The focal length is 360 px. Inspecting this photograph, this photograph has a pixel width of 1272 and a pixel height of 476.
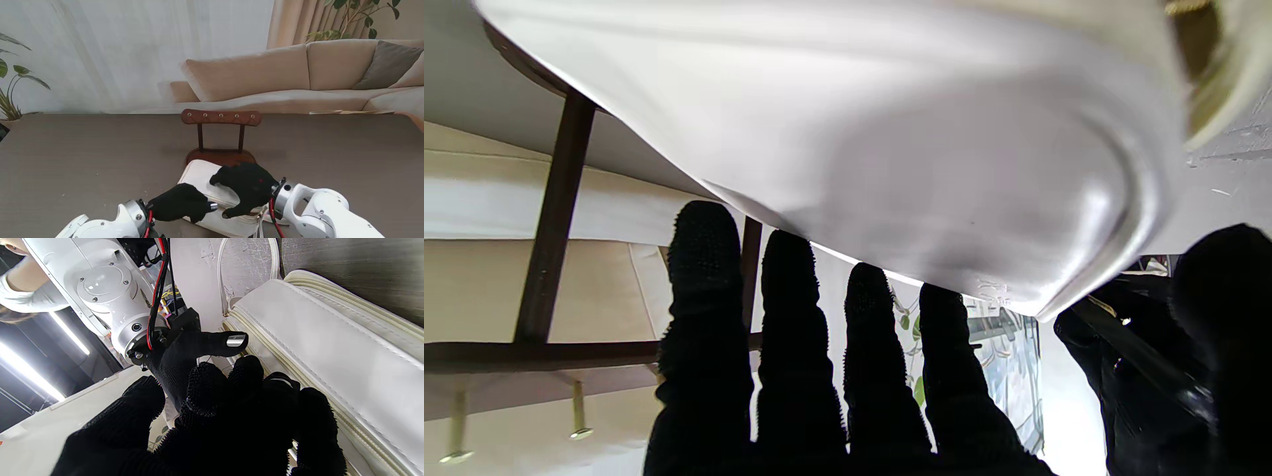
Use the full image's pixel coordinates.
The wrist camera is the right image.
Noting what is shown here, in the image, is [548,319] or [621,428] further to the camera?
[621,428]

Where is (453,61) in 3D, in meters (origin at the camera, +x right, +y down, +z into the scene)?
(-0.233, -0.100, 0.203)

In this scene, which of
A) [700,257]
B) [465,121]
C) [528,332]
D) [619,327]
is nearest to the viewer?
[700,257]

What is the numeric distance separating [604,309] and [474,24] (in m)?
0.279

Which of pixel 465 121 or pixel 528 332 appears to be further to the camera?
pixel 465 121

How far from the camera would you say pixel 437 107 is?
256mm

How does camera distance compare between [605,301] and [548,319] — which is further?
[605,301]

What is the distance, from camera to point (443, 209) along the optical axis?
0.973 ft

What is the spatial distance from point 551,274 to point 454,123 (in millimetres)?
208

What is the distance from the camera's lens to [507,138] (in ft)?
1.001

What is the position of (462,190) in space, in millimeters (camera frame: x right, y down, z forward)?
(-340, -38, 307)

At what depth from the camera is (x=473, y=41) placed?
0.609 feet

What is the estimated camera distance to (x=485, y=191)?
317 mm

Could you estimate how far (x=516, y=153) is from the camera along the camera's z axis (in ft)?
1.065

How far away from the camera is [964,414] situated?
94 millimetres

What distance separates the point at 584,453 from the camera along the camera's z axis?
34.2 cm

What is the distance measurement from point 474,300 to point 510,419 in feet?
0.349

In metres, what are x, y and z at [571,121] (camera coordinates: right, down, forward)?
(-0.163, -0.065, 0.205)

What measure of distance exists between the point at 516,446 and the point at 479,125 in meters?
0.269

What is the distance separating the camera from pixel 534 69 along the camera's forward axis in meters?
0.188

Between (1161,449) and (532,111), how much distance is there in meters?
0.411

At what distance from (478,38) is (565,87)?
4.2 cm

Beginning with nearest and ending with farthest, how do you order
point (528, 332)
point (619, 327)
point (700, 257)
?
point (700, 257)
point (528, 332)
point (619, 327)
